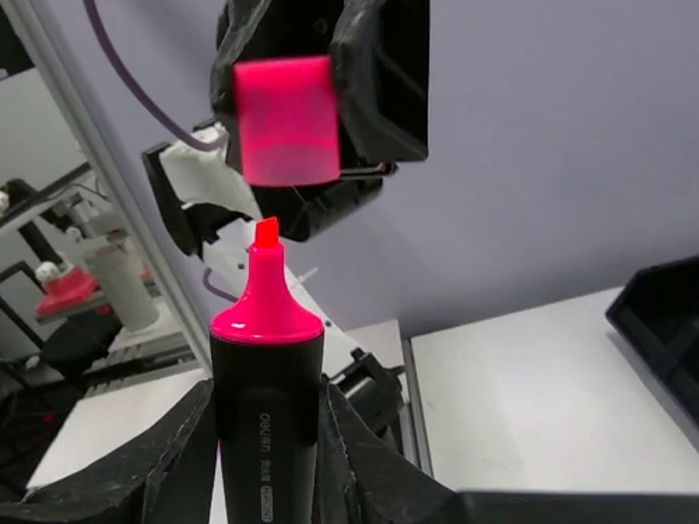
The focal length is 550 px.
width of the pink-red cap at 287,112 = 1.0 inches
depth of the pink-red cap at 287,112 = 5.5 inches
